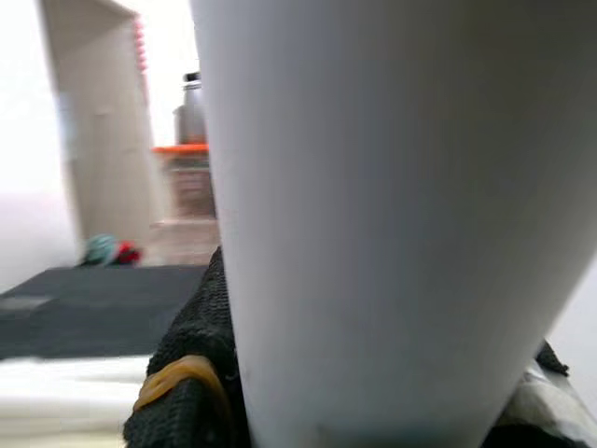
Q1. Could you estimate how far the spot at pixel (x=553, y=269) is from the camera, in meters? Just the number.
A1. 0.05

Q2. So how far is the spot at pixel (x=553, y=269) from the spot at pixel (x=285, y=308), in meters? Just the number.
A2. 0.04

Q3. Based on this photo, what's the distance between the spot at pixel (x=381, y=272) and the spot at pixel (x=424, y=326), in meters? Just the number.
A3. 0.01

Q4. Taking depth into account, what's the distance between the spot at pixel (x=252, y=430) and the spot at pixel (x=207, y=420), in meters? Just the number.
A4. 0.01

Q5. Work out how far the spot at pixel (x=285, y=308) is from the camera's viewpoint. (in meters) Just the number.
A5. 0.06

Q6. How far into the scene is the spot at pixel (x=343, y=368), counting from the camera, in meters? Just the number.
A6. 0.06

